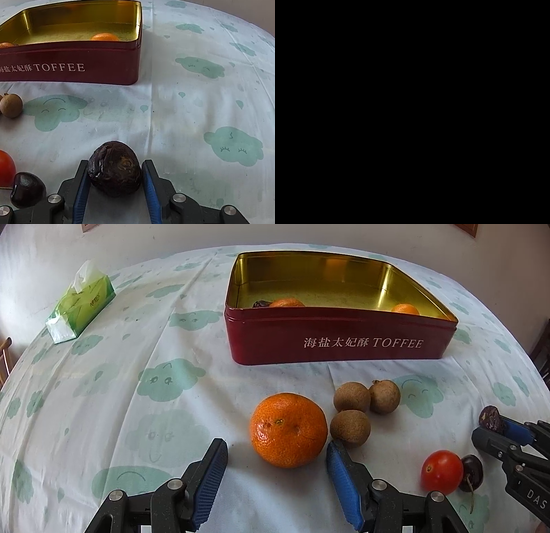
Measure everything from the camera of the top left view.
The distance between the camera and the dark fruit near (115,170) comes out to 100 mm.
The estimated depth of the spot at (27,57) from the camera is 157 mm.
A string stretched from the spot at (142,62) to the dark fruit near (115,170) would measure 154 mm.
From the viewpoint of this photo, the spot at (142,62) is 217 mm away.
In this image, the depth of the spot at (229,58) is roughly 256 mm.
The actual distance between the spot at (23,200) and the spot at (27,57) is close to 146 mm.
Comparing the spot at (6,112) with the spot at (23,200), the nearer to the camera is the spot at (23,200).
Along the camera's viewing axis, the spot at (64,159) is 125 mm out.
